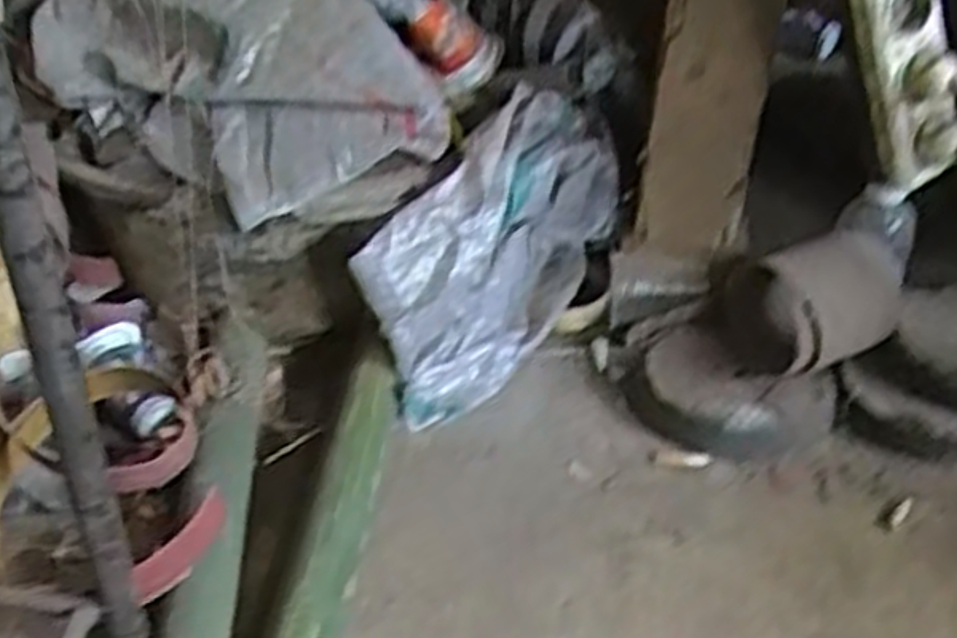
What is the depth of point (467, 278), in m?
0.93
